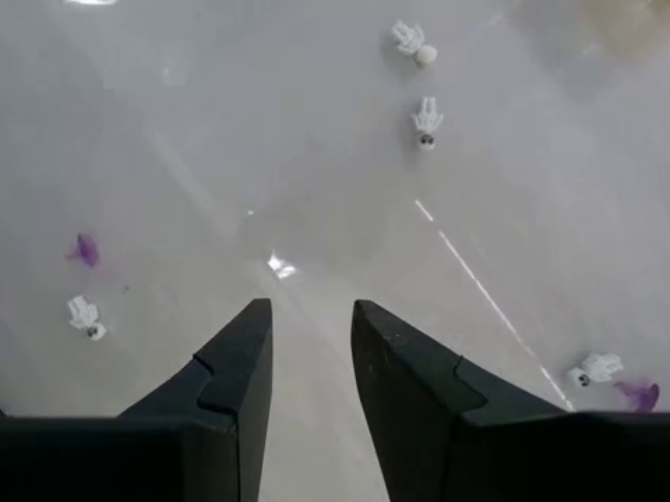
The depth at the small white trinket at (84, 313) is 323mm.
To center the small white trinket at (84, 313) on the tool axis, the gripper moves 150mm left and 101mm down.
